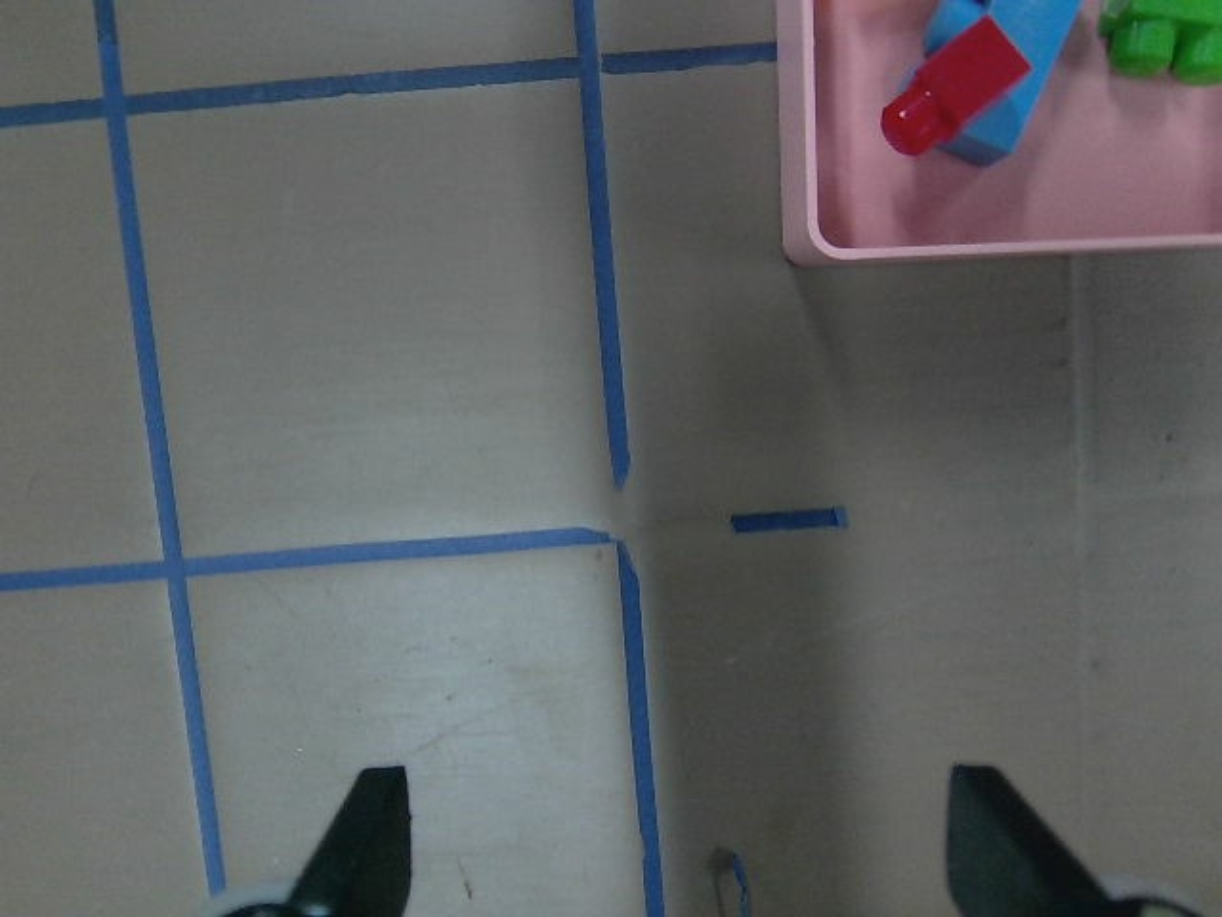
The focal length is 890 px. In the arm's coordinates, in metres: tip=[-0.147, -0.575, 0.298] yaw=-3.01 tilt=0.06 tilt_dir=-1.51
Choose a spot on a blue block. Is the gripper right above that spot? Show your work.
Blue block: at (1037, 42)
Where the gripper would land: (642, 537)
Gap right in the picture ≈ 0.185 m
Gap up in the picture ≈ 0.232 m
Picture right, in the arm's axes = (cos(yaw), sin(yaw)) = (cos(-3.01), sin(-3.01)) = (-0.991, -0.131)
Picture up, in the arm's axes = (-sin(yaw), cos(yaw)) = (0.131, -0.991)
Move = gap right × picture right + gap up × picture up = 0.185 × (-0.991, -0.131) + 0.232 × (0.131, -0.991) = (-0.153, -0.254) m
New position = tip + move = (-0.147, -0.575) + (-0.153, -0.254) = (-0.300, -0.829) m
Length of the move = √((-0.153)² + (-0.254)²) = 0.297 m
Lined up (within 0.02 m)? 0.297 ≥ 0.02, so no
